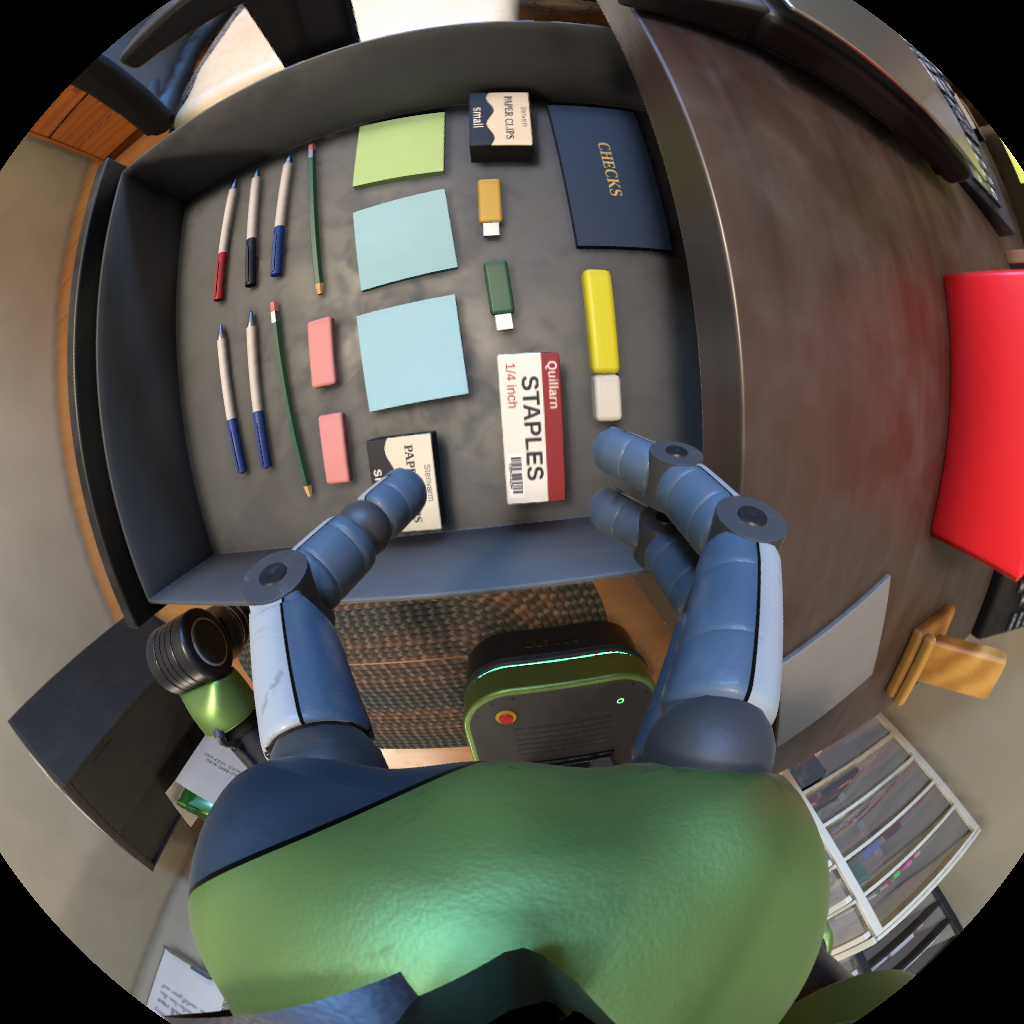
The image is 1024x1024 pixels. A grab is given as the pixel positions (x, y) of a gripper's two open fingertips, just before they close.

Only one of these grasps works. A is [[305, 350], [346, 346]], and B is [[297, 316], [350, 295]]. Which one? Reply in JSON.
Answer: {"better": "A", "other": "misses"}

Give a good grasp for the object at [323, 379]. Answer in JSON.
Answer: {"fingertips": [[302, 359], [350, 347]]}

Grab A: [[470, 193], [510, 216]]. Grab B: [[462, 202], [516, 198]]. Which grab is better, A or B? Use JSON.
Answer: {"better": "B", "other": "slips"}

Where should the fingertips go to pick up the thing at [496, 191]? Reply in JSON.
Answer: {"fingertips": [[463, 212], [517, 208]]}

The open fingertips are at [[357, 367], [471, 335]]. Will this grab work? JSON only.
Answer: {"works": true}

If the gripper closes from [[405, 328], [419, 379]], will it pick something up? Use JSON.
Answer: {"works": false, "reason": "too_narrow"}

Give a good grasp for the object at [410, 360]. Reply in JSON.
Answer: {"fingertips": [[357, 366], [472, 343]]}

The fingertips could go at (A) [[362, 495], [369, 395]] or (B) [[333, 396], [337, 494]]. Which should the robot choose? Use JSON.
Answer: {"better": "B", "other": "slips"}

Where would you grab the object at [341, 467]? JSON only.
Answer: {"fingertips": [[315, 449], [363, 444]]}

